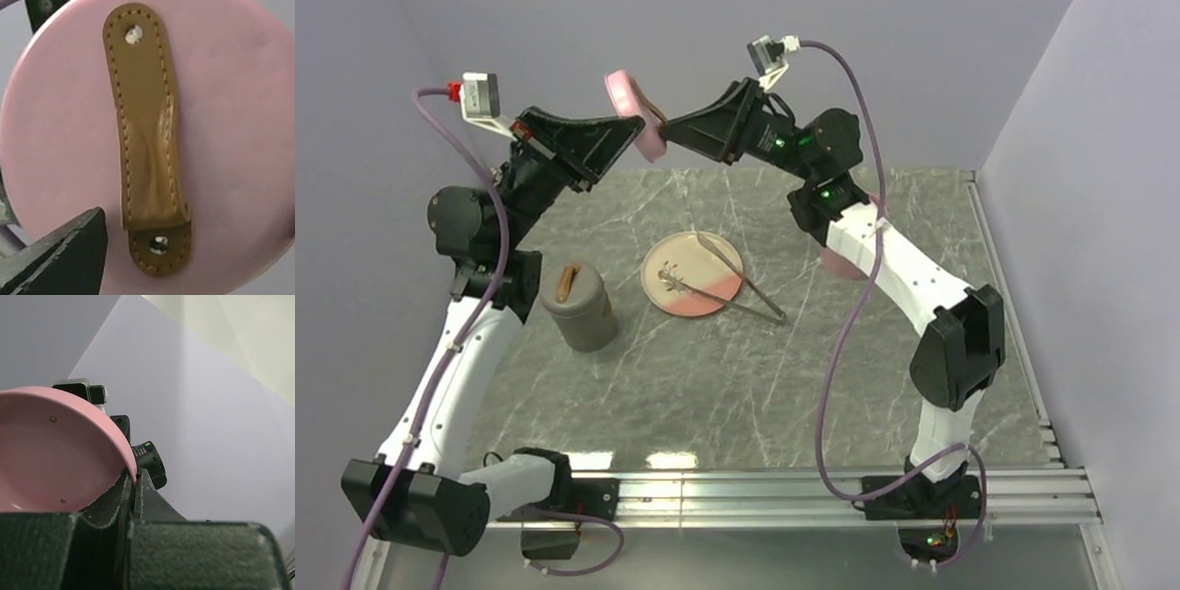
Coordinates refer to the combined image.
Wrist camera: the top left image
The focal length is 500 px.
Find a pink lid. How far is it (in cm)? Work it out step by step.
Position in the image: (163, 175)
Opposite edges: (37, 34), (293, 239)
Apparent size = sqrt((293 - 37)^2 + (239 - 34)^2) = 328 px
True size: about 9.8 cm
Distance = focal length * true size / apparent size = 500 * 9.8 / 328 = 14.9 cm
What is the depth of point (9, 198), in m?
0.158
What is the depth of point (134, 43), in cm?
14.3
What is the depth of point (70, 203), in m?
0.151
